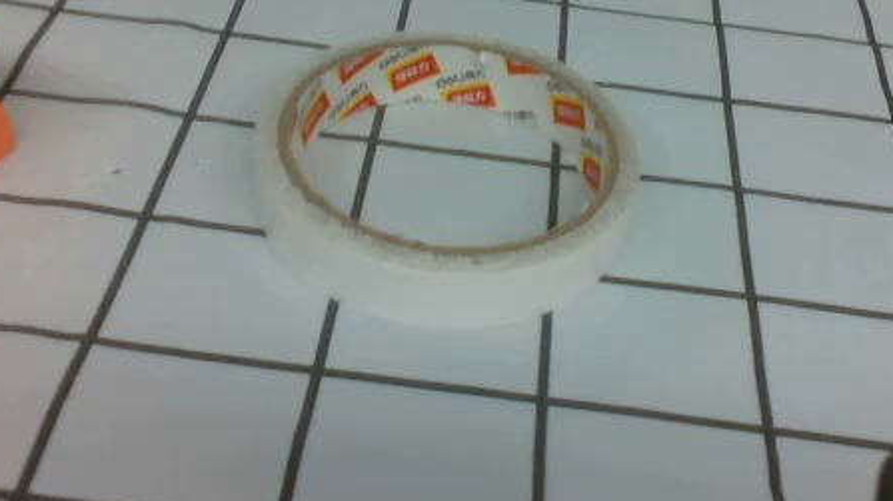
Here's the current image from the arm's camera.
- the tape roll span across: 9.6cm
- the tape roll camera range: 28.2cm
